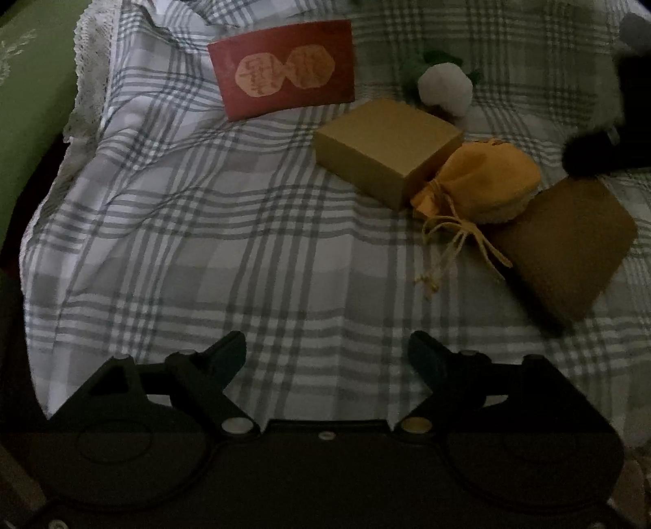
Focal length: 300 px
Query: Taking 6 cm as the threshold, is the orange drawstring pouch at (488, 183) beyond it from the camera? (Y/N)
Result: Y
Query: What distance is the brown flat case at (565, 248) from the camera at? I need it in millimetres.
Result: 149 mm
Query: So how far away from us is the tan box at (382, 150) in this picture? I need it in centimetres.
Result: 19.2 cm
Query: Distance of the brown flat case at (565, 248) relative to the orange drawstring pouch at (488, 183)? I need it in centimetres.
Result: 7.1 cm
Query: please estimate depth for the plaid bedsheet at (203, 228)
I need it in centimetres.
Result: 20.8 cm
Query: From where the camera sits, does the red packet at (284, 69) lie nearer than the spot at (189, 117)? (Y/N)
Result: Y
